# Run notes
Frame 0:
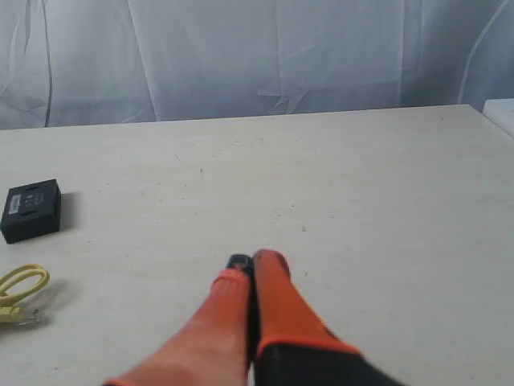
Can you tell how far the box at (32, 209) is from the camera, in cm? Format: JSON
{"estimate_cm": 44.4}
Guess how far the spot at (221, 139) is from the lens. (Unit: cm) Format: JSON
{"estimate_cm": 62.6}
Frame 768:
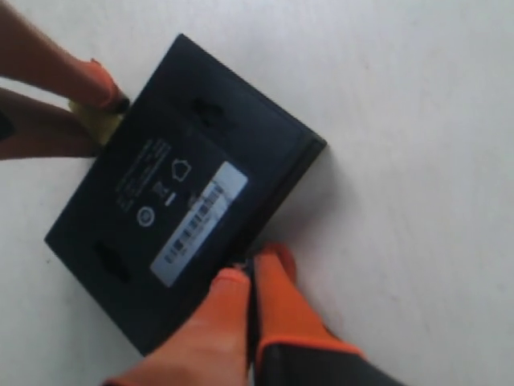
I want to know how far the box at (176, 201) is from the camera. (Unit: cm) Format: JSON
{"estimate_cm": 11.5}
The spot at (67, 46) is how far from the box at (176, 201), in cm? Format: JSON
{"estimate_cm": 9.6}
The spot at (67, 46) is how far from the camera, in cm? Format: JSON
{"estimate_cm": 16.5}
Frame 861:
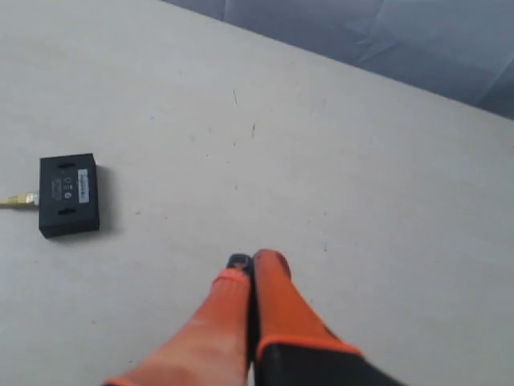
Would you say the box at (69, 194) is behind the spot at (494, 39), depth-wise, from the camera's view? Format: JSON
{"estimate": false}
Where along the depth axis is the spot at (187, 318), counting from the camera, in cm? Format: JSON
{"estimate_cm": 39.4}
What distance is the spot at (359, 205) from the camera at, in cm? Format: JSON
{"estimate_cm": 50.8}
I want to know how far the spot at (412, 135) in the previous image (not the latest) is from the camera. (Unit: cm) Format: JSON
{"estimate_cm": 12.3}
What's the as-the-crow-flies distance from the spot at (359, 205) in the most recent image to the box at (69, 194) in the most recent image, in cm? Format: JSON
{"estimate_cm": 33.9}
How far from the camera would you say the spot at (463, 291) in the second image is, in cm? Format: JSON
{"estimate_cm": 11.7}
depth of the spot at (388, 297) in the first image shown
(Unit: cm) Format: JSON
{"estimate_cm": 34.3}
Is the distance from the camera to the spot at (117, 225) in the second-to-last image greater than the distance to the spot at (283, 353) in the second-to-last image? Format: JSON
{"estimate": true}
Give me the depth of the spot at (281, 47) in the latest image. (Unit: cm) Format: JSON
{"estimate_cm": 64.3}
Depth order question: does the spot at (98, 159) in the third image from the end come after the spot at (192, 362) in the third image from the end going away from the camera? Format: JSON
{"estimate": true}
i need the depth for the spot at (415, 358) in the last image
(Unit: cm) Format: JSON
{"estimate_cm": 41.9}
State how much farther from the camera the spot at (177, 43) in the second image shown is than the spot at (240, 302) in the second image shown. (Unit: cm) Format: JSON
{"estimate_cm": 3.2}
